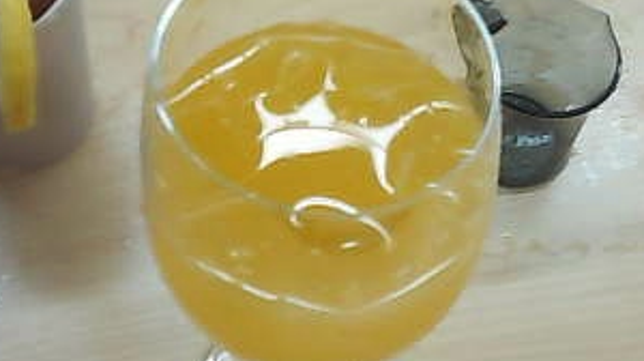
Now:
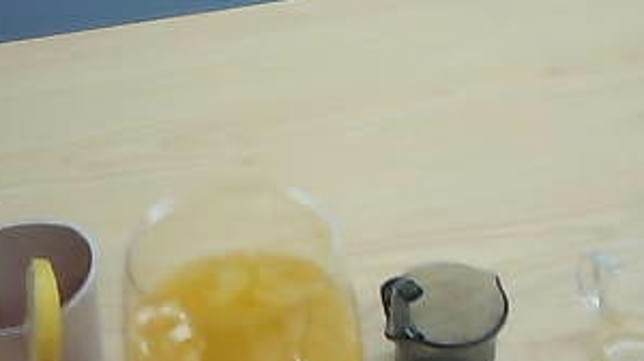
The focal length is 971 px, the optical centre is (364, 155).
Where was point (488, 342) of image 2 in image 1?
[588, 110]
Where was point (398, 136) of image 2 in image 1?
out of view
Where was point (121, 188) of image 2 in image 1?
out of view
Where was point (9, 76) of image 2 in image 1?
out of view
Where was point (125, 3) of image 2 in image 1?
out of view
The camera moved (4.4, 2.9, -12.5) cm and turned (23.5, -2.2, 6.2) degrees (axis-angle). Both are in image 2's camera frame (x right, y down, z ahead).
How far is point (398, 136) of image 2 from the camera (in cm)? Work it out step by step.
Match in image 1: out of view, so can't triangulate
Depth by eye ≈ 68.9 cm
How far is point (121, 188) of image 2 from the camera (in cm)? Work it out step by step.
Match in image 1: out of view, so can't triangulate
Depth by eye ≈ 64.3 cm
